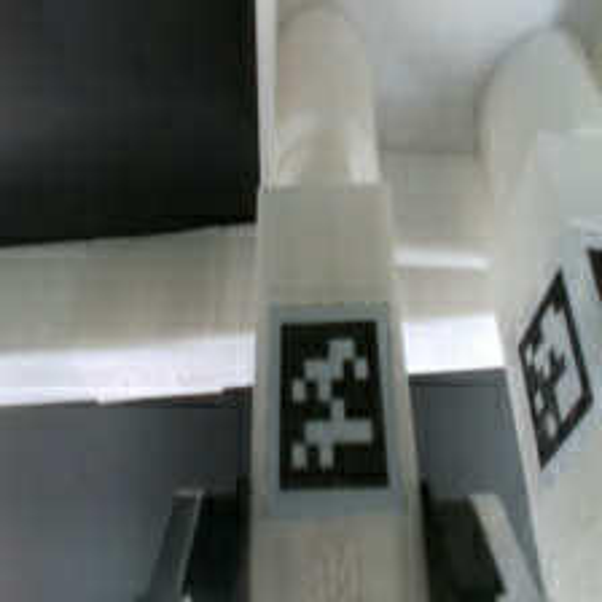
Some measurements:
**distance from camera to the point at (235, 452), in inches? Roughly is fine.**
10 inches

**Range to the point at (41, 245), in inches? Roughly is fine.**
7 inches

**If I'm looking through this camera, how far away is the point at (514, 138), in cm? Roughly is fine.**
12 centimetres

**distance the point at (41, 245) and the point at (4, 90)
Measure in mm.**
41 millimetres

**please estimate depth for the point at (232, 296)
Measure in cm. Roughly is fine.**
15 centimetres

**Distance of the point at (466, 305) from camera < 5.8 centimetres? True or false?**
false

